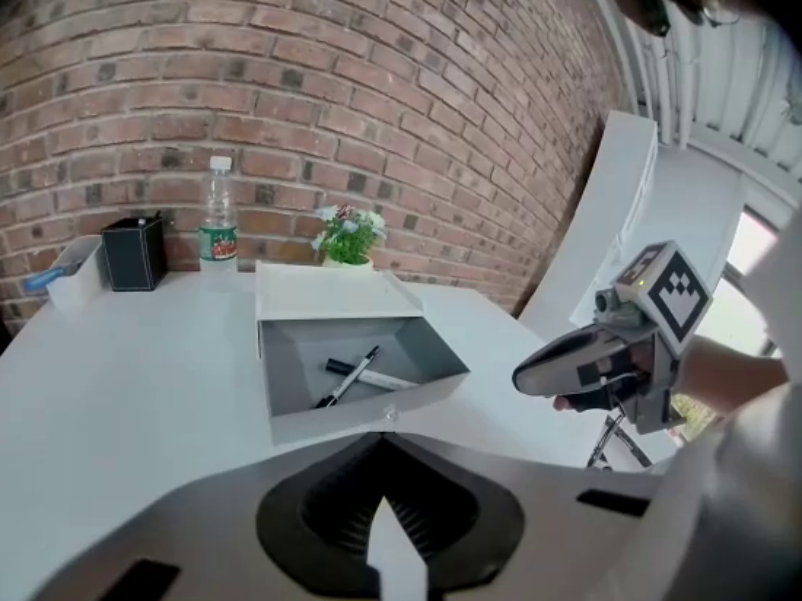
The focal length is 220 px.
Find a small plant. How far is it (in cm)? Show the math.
Position in the image: (350, 235)
Endpoints: (324, 231), (382, 239)
Span in pixels = √((382 − 324)² + (239 − 231)²) = 59 px
Physical span ≈ 11.3 cm
Depth = focal length × physical span ÷ span in pixels = 220 × 11.3 ÷ 59 = 42.1 cm
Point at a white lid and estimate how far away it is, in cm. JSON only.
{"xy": [217, 162], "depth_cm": 24.9}
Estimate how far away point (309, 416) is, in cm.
16.9
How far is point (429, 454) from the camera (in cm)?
7.9
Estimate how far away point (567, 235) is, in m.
0.887
